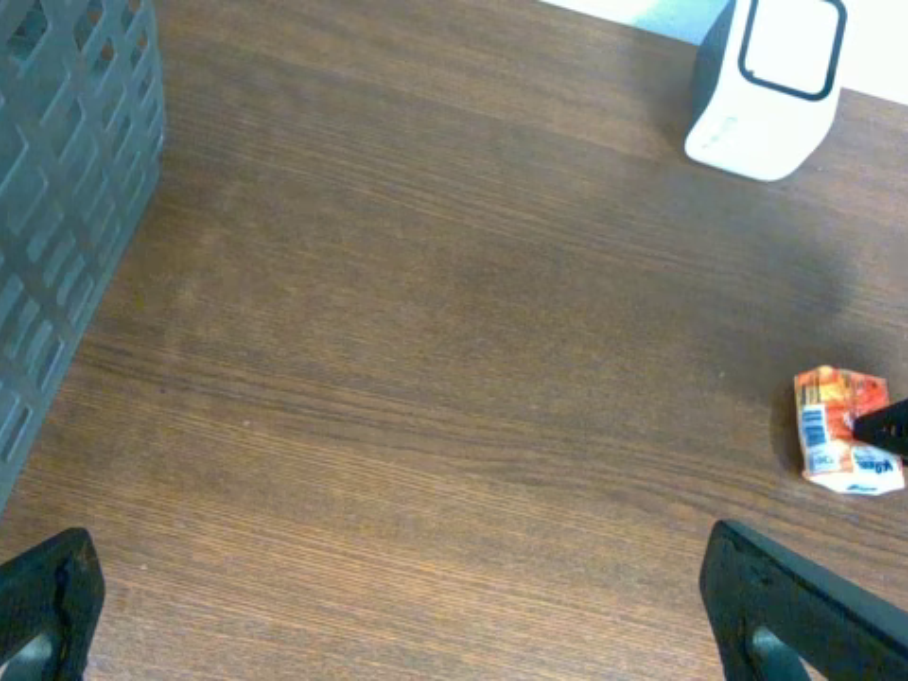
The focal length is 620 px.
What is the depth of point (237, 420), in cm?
36.0
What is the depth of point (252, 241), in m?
0.41
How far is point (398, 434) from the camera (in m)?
0.37
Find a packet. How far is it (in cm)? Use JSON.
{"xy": [852, 466], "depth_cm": 36.9}
